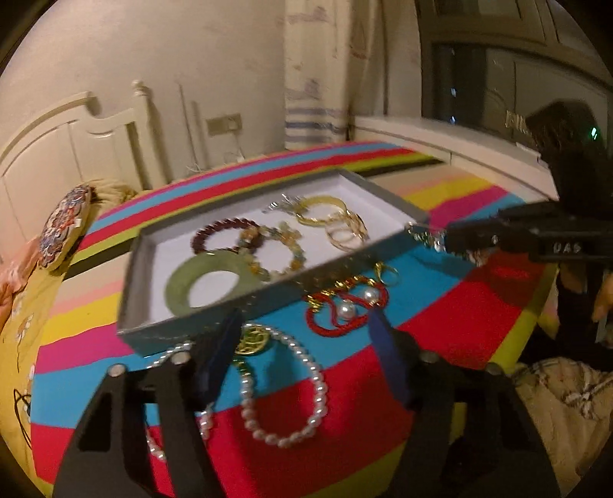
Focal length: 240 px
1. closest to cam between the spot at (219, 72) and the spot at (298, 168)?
the spot at (298, 168)
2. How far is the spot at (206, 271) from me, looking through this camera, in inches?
about 8.3 in
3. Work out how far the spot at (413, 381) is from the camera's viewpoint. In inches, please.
about 2.5 in
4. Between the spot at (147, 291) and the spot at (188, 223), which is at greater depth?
the spot at (188, 223)
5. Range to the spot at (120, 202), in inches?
about 31.0 in
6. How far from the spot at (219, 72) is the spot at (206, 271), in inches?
about 44.6 in
